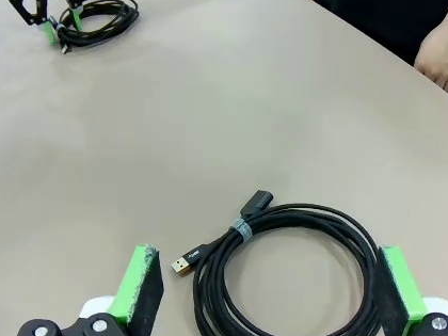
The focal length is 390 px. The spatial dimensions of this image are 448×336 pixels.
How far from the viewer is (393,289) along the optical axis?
10.5 centimetres

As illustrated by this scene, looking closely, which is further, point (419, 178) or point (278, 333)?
point (419, 178)

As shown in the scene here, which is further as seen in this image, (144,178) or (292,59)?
(292,59)

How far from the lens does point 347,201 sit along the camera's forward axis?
0.356 meters

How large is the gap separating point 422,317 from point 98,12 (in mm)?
667

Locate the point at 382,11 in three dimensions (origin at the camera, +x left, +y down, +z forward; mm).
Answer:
(-290, -291, 631)

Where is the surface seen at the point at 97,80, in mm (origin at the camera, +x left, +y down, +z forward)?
(170, -115, 488)

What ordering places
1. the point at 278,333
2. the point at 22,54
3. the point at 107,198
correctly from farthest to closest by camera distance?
the point at 22,54
the point at 107,198
the point at 278,333

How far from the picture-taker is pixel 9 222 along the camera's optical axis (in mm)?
348

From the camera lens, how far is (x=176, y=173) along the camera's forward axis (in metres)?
0.384

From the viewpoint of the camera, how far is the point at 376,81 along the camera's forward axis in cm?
47.5

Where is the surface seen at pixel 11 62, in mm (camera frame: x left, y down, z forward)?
(342, -164, 534)

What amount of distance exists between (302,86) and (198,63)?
14.3 cm

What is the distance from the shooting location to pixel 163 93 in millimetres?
465

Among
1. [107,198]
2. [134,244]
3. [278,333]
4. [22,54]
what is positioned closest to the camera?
[278,333]

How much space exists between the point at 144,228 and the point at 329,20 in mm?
451

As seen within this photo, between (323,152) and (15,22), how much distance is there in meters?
0.613

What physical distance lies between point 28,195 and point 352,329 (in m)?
0.332

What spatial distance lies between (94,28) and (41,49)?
0.095m

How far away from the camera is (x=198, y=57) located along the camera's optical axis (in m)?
0.514

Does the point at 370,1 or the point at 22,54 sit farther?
the point at 370,1

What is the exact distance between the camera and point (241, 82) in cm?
47.5

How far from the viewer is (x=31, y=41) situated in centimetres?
57.1
